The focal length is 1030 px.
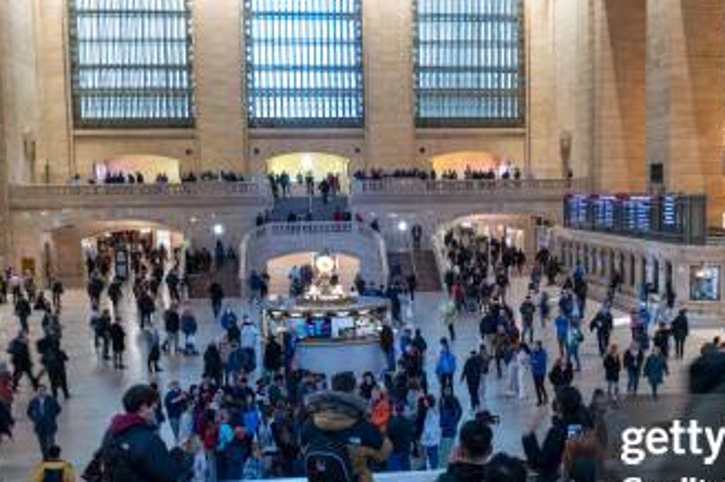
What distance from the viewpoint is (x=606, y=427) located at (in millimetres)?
3030

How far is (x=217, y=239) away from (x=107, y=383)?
58.8ft

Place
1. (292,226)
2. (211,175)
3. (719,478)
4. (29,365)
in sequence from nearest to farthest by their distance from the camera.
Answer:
(719,478) → (29,365) → (292,226) → (211,175)

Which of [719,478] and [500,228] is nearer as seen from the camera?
[719,478]

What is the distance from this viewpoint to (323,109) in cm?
4665

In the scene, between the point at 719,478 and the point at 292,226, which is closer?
the point at 719,478

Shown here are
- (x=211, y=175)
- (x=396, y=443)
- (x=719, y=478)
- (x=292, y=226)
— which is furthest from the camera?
(x=211, y=175)

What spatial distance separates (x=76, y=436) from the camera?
570 inches

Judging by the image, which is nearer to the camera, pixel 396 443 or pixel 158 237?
pixel 396 443

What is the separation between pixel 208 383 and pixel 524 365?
712 centimetres

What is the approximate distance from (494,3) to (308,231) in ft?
60.8

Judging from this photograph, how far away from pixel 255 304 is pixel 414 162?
64.3ft

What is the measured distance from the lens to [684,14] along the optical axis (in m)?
28.3

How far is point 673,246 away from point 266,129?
86.0 ft

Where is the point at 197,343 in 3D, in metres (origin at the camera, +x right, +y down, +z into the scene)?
(-3.51, 2.22, 22.61)

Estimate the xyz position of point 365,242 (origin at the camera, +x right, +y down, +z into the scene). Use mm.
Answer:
(126, 46, 32554)

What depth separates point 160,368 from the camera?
64.0 feet

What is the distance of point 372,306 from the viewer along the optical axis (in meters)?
20.4

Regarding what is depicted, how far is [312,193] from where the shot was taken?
37.8 meters

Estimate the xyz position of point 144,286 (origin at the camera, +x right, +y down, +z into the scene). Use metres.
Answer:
(-5.02, 1.08, 24.71)

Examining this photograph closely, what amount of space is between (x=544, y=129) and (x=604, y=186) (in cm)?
1003

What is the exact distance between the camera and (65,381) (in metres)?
16.8

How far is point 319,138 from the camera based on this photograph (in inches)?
1819
